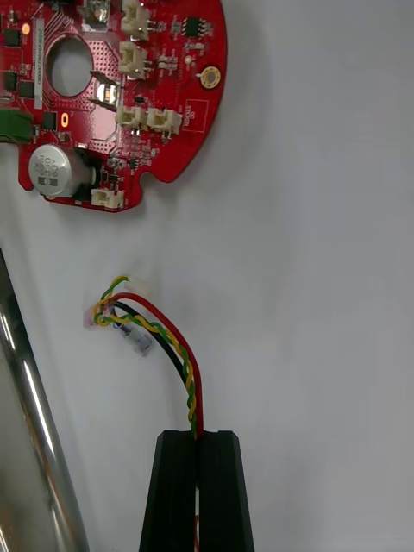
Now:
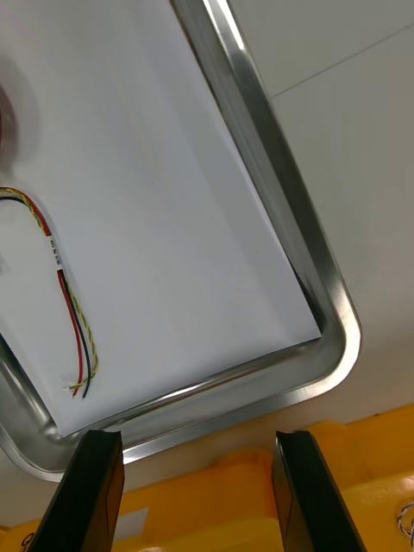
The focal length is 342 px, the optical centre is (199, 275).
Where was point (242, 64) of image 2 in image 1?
out of view
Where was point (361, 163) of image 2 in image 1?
out of view
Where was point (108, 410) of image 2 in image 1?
out of view
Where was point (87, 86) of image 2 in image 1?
[369, 111]
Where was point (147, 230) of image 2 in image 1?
[360, 362]
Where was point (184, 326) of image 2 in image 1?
[349, 504]
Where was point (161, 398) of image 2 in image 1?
out of view
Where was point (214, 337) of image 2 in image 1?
[387, 532]
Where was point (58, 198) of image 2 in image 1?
[237, 270]
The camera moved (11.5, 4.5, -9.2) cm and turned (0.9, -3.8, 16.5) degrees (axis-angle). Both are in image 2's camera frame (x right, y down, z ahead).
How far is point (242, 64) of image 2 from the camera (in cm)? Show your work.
In image 1: out of view, so can't triangulate
Estimated depth ≈ 16.9 cm
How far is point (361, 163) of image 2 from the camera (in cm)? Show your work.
In image 1: out of view, so can't triangulate
Estimated depth ≈ 20.5 cm
